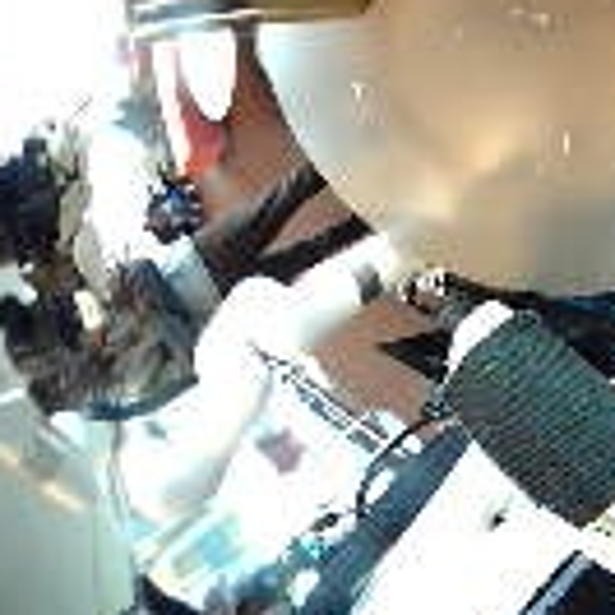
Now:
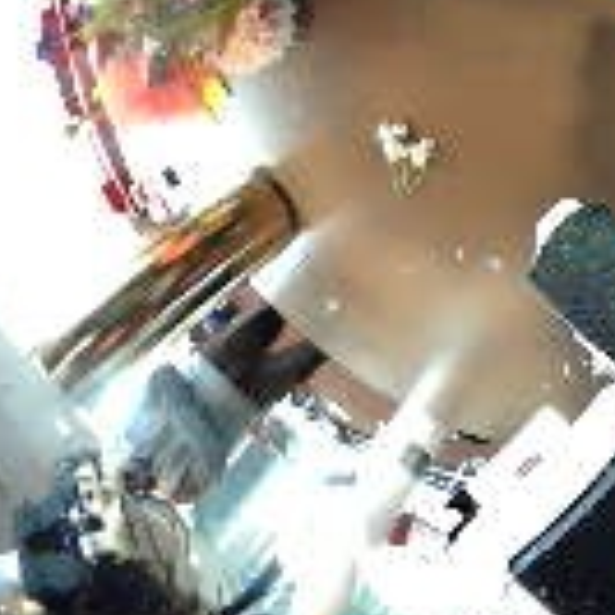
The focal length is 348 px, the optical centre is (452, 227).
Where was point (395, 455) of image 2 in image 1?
[349, 268]
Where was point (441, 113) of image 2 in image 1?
out of view
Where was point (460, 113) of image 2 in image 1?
out of view
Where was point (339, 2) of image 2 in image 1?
out of view
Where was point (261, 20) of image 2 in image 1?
out of view
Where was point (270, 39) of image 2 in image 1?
out of view
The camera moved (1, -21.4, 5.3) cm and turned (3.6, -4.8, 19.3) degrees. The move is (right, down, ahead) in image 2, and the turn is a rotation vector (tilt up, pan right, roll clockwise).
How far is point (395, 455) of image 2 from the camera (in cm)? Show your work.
Same point in image 1: (349, 268)
Lens distortion: too large to triangulate
Depth: about 47.3 cm
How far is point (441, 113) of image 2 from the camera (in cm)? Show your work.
Same point in image 1: out of view, so can't triangulate
Depth: about 19.4 cm
